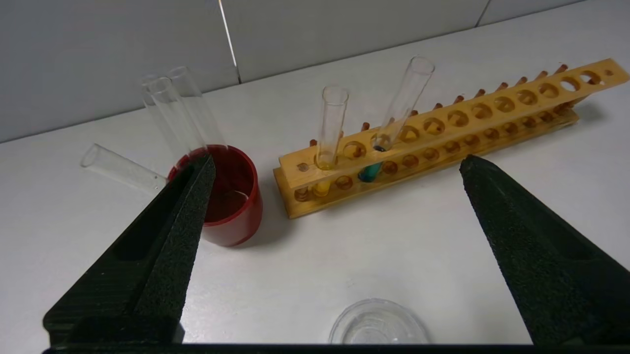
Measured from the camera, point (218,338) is 12.2 in away.
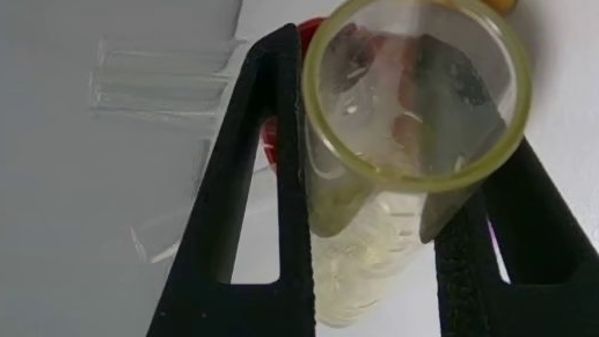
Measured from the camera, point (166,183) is 21.9 in away.
